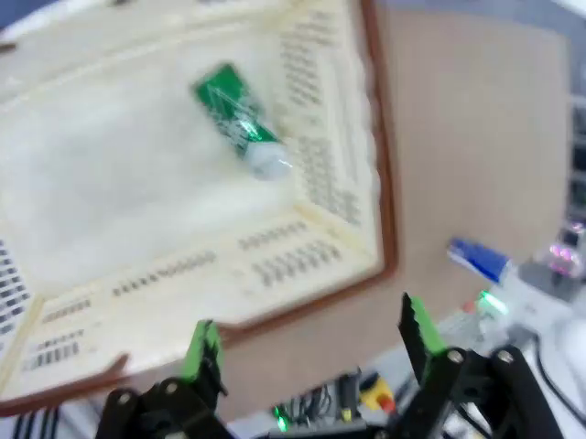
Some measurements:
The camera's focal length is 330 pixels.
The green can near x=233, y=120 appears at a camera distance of 322 millimeters.
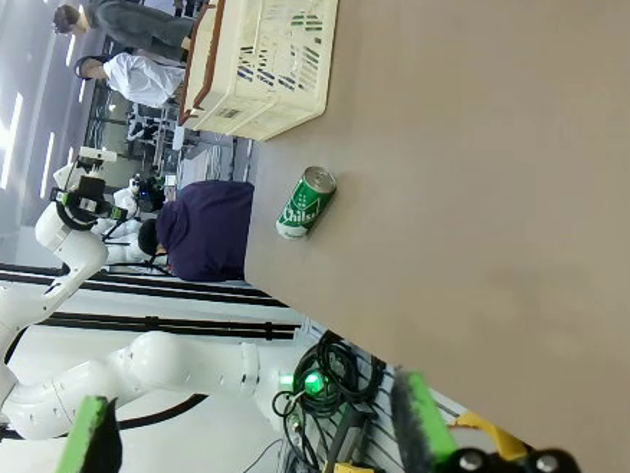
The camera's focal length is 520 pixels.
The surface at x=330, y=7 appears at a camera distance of 834 millimeters.
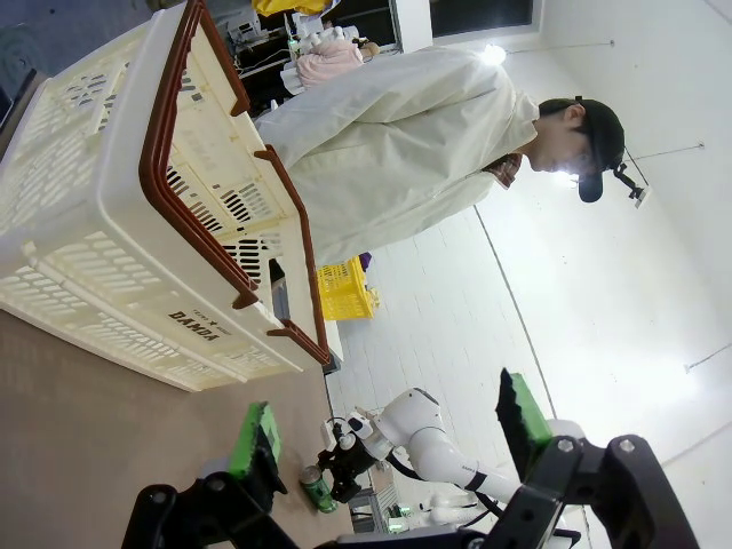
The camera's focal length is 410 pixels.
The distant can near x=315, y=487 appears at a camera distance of 840 millimeters.
